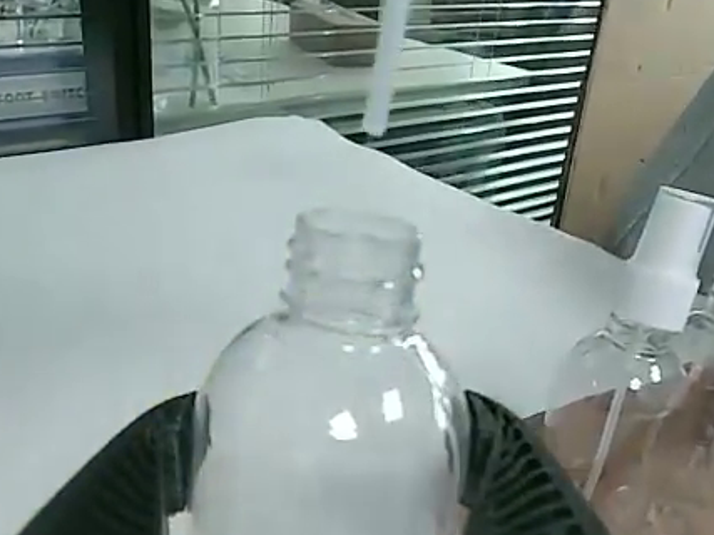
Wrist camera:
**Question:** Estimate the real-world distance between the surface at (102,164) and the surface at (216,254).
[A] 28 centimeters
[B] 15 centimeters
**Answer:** B

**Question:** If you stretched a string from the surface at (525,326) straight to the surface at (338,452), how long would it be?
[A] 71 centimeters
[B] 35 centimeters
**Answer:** B

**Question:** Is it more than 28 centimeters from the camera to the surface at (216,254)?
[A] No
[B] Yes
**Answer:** B

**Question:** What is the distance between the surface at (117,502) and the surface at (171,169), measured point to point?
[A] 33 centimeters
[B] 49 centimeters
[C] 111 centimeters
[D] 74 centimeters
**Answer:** B

